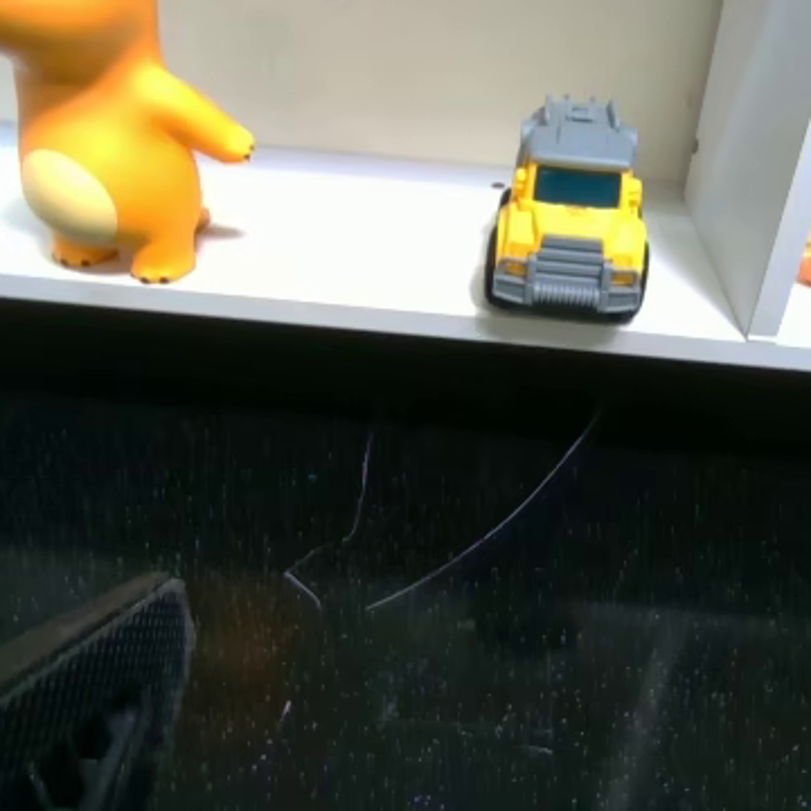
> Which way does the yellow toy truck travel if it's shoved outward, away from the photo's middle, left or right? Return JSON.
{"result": "right"}
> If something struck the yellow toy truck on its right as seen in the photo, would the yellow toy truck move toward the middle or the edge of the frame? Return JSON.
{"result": "the middle"}
